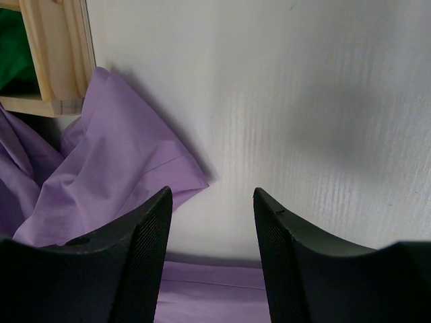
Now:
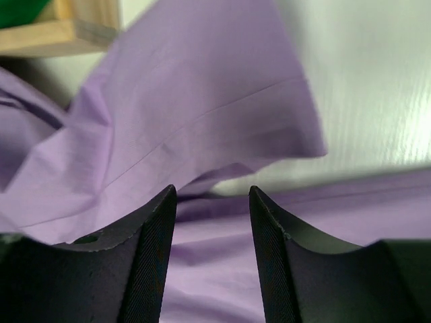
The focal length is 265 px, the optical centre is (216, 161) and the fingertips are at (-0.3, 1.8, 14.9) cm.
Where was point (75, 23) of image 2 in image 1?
[54, 105]
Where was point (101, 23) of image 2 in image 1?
[79, 97]
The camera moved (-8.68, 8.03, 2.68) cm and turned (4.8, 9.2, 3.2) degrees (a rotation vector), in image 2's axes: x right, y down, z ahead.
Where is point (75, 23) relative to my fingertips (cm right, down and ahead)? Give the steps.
In image 1: (54, 105)
Lens distortion: small
Corrected for the turn = (54, 105) rotated by (-4.8, -9.2, -3.2) degrees = (-11, 134)
Parallax in y = 134 - 23 = 111 px
Pixels from centre = 134 - 161 = -27 px
Depth = (focal length · move down - pixels from centre · move ahead) / parallax = (265 · 8.03 - (-27) · 2.68) / 111 = (2127.95 - (-72.36)) / 111 = 2200.31 / 111 = 19.8 cm
Right of the camera ≈ -10.7 cm
Down from the camera ≈ -10.4 cm
Offset = (right, down, depth) - fingertips = (-10.7, -10.4, 19.8) - (-0.3, 1.8, 14.9) = (-10.4, -12.2, 4.9) cm
Would the fingertips close on that exact spot? no
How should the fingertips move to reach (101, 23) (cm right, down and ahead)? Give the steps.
In image 1: (79, 97)
Lens distortion: small
Corrected for the turn = (79, 97) rotated by (-4.8, -9.2, -3.2) degrees = (19, 124)
Parallax in y = 124 - 23 = 101 px
Pixels from centre = 124 - 161 = -37 px
Depth = (focal length · move down - pixels from centre · move ahead) / parallax = (265 · 8.03 - (-37) · 2.68) / 101 = (2127.95 - (-99.16)) / 101 = 2227.11 / 101 = 22.1 cm
Right of the camera = (x - centre x) · depth / focal length = (101 - 216) · 22.1 / 265 = -9.6 cm
Down from the camera = (y - centre y) · depth / focal length = (23 - 161) · 22.1 / 265 = -11.5 cm
Offset = (right, down, depth) - fingertips = (-9.6, -11.5, 22.1) - (-0.3, 1.8, 14.9) = (-9.3, -13.3, 7.2) cm
Would the fingertips close on that exact spot? no
